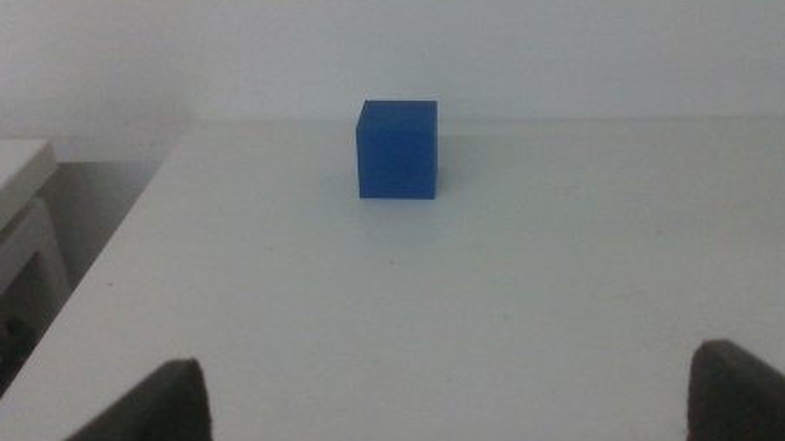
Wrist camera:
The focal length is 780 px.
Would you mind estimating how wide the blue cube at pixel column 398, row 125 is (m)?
~0.051 meters
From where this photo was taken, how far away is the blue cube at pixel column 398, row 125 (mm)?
~510 millimeters
